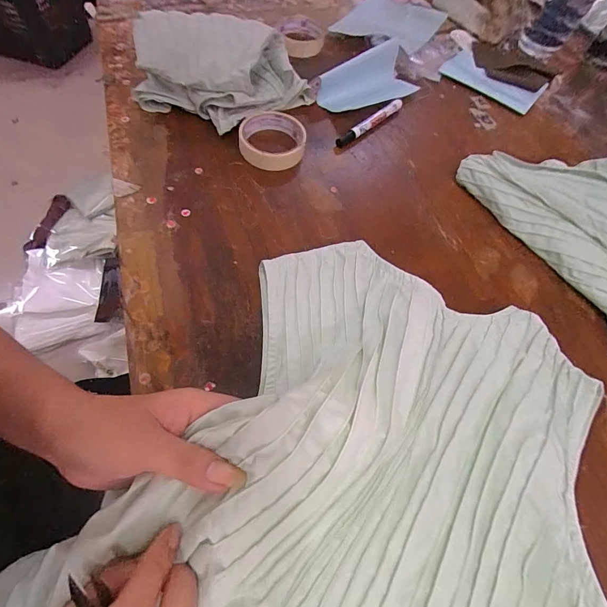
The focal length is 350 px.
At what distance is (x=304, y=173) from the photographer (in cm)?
45.5

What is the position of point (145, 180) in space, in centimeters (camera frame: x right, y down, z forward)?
(-19.7, -15.4, 40.9)

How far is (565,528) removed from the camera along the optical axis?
0.931 feet

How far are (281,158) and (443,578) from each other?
445 mm

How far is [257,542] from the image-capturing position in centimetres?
19.9

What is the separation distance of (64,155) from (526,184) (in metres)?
1.730

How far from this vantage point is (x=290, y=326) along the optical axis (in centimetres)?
34.9

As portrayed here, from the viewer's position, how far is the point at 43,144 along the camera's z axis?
1427 millimetres

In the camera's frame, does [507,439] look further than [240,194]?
No

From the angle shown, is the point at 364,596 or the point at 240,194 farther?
the point at 240,194

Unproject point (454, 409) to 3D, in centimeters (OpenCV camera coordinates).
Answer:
(13.7, 9.5, 33.4)

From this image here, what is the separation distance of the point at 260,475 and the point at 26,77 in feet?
6.595

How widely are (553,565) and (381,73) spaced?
61.7 centimetres

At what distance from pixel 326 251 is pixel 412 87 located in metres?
0.347

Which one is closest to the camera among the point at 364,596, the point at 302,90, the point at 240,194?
the point at 364,596

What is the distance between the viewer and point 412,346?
30.2 centimetres

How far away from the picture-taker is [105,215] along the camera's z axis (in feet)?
3.585

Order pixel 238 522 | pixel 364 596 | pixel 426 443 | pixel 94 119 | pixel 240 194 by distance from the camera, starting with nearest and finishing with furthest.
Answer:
pixel 238 522, pixel 364 596, pixel 426 443, pixel 240 194, pixel 94 119

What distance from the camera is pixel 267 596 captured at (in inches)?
8.55

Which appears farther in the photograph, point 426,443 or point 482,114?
point 482,114

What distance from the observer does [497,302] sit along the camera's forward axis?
405 mm

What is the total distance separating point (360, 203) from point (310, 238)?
9.4 cm

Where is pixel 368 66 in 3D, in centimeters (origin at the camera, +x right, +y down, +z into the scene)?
(9.9, -36.6, 51.7)
